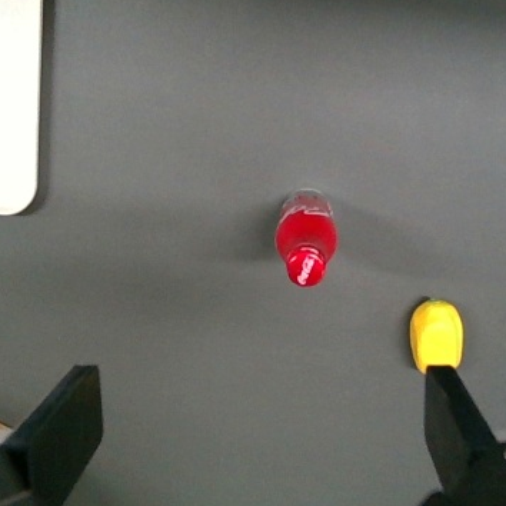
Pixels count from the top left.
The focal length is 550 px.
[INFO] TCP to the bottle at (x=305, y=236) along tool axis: 26.1 cm.
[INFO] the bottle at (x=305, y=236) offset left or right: 1.9 cm right.
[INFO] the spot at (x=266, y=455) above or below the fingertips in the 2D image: Below.
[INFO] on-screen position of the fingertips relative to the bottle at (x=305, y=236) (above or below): Below.
